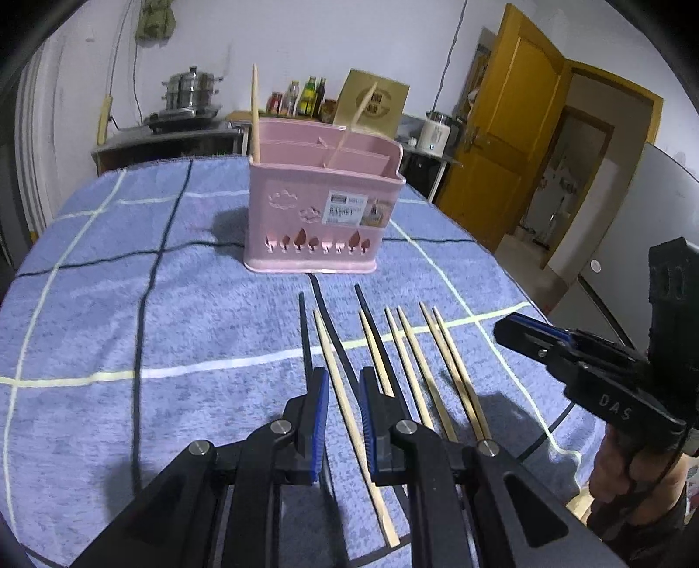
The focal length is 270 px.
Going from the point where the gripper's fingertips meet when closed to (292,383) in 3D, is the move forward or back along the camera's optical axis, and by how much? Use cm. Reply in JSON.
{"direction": "forward", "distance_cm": 5.3}

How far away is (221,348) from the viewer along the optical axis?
187 mm

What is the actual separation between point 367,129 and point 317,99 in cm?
44.4

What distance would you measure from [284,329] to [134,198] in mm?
363

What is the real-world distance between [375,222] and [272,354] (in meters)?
0.160

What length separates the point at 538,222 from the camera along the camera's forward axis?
3037mm

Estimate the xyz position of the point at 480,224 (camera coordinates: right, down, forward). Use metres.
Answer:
(0.979, -0.593, 1.721)

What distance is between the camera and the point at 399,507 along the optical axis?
5.29 inches

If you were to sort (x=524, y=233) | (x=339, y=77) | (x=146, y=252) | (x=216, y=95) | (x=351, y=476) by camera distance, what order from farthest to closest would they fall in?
(x=524, y=233), (x=339, y=77), (x=216, y=95), (x=146, y=252), (x=351, y=476)

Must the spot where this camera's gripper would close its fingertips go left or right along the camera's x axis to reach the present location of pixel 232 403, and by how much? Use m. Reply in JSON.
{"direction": "left", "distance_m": 0.076}

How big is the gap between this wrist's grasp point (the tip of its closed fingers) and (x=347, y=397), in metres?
0.064

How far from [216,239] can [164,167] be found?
310 millimetres

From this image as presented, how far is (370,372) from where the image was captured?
113 mm

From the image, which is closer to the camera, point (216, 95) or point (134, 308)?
point (134, 308)

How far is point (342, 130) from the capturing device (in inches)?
10.27

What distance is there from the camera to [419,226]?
430 mm

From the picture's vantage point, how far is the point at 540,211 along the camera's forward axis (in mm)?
2905

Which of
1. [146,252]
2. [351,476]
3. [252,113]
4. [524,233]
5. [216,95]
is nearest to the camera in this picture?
[351,476]

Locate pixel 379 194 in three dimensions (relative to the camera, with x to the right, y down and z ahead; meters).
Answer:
(0.031, -0.104, 0.235)

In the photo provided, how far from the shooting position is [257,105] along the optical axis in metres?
0.176

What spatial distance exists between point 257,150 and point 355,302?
0.170 m

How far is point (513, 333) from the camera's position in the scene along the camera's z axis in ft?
0.478

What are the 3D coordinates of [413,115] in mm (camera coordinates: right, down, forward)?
(373, -1063, 1187)

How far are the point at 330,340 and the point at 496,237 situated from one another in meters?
2.161

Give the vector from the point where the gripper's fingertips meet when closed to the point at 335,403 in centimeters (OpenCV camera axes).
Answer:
(-0.7, 3.4, 5.0)

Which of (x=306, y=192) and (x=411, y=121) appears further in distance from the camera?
(x=411, y=121)

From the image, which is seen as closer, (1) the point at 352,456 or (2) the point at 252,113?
(1) the point at 352,456
